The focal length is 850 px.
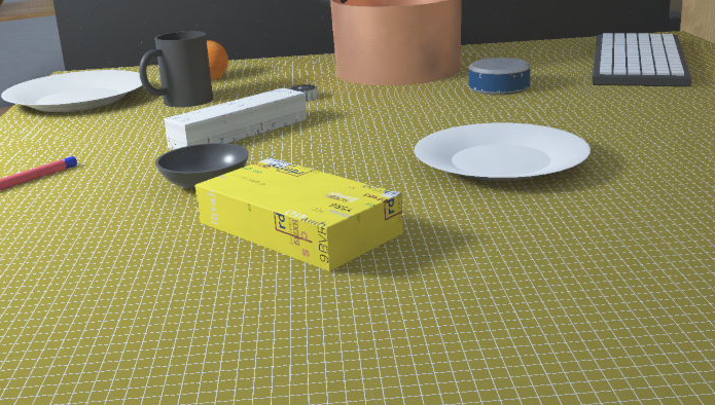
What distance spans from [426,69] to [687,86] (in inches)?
14.21

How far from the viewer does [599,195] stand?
2.621ft

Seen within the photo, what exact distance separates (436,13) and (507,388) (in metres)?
0.793

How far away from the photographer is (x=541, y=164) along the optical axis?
875mm

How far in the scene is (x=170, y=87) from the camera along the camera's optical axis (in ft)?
3.859

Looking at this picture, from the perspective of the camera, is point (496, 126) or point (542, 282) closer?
point (542, 282)

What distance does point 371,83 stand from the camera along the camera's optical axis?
1245 mm

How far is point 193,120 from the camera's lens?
979 mm

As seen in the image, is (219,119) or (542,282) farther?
(219,119)

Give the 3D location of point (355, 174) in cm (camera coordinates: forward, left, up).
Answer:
(89.0, 0.2, 3.0)

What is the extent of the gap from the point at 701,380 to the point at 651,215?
260 mm

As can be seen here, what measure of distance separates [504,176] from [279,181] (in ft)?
0.713

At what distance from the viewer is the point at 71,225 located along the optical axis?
0.797 m

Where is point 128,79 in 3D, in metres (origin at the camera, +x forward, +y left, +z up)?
(1.296, 0.352, 0.189)

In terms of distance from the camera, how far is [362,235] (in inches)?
27.51

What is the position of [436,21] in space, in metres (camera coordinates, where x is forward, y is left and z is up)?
(1.216, -0.114, 0.262)

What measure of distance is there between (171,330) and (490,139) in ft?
1.562

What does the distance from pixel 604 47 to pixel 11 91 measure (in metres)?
0.903

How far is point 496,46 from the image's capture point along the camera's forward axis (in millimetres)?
1455

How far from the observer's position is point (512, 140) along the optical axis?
0.946 metres
